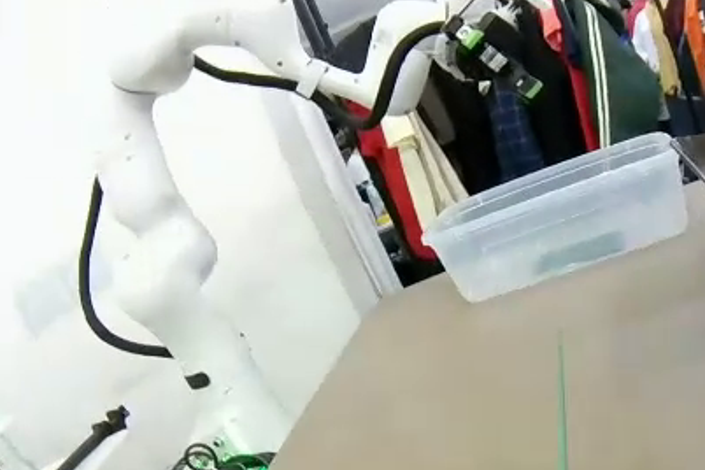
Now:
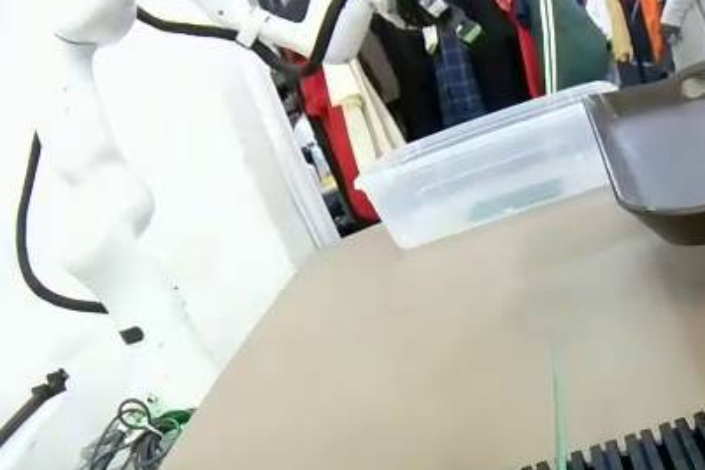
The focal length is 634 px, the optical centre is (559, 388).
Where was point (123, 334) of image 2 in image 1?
[189, 379]
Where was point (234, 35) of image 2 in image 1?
[293, 86]
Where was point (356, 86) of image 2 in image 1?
[412, 129]
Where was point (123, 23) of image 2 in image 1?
[181, 72]
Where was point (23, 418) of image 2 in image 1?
[84, 454]
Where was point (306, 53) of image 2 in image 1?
[367, 105]
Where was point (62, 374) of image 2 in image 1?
[122, 411]
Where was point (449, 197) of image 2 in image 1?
[515, 252]
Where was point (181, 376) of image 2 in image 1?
[248, 421]
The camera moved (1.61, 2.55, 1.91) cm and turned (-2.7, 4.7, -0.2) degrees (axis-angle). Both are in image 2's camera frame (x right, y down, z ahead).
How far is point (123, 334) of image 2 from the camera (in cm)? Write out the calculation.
Same point in image 1: (189, 379)
Lens distortion: too large to triangulate
Estimated depth ≈ 77.9 cm
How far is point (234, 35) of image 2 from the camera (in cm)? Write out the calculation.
Same point in image 1: (293, 86)
Lens distortion: too large to triangulate
Estimated depth ≈ 72.1 cm
